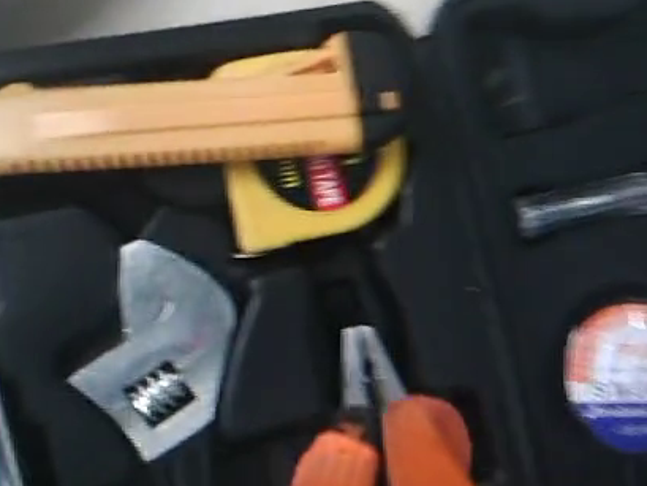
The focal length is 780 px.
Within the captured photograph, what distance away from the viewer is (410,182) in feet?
0.817

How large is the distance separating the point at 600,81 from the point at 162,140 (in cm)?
15.7

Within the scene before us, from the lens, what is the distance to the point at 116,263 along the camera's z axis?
9.24 inches

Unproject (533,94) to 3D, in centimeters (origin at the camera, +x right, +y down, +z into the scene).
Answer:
(7.3, -5.2, 26.8)

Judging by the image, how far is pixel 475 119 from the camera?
0.843ft

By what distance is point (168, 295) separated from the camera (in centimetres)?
23.7

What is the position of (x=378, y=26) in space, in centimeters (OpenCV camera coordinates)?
(1.7, -6.7, 24.3)

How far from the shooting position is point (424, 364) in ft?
0.807

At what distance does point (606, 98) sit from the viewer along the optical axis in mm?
276

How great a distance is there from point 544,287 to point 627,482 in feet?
0.248

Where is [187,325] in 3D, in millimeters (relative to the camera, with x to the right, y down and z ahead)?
(-41, 25, 238)

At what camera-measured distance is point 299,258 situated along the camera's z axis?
0.809 feet

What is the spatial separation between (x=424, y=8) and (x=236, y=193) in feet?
0.336

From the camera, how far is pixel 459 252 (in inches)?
9.87

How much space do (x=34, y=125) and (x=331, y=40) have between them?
0.284ft

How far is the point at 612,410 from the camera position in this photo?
263mm

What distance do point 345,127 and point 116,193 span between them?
0.071m

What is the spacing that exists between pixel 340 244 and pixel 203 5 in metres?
0.093
